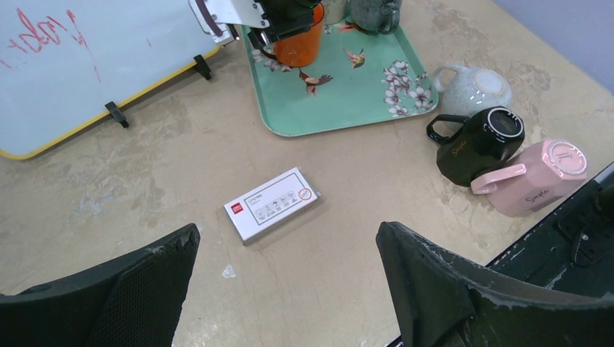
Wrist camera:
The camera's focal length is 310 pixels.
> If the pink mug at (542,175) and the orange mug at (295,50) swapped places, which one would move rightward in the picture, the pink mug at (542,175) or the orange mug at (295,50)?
the orange mug
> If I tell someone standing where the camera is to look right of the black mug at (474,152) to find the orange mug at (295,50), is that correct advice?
no
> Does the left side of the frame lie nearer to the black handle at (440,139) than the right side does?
no
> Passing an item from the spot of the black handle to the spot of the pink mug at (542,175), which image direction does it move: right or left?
right
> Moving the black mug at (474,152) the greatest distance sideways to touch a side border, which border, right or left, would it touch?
left
